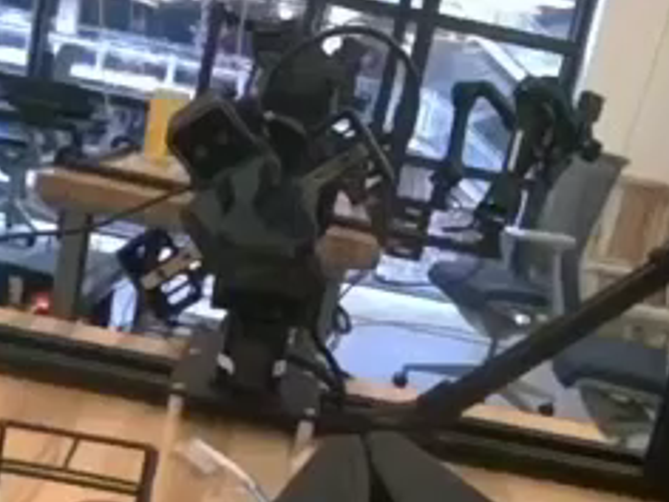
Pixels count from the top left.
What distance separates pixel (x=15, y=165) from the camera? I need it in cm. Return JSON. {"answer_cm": 444.7}
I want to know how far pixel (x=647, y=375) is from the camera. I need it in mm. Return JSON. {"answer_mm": 2638}
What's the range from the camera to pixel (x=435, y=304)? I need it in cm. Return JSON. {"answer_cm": 405.7}
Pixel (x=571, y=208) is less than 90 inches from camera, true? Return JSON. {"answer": false}
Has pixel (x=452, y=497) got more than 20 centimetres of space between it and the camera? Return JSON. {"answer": false}
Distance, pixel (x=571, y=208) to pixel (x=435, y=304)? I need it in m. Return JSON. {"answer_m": 0.815}
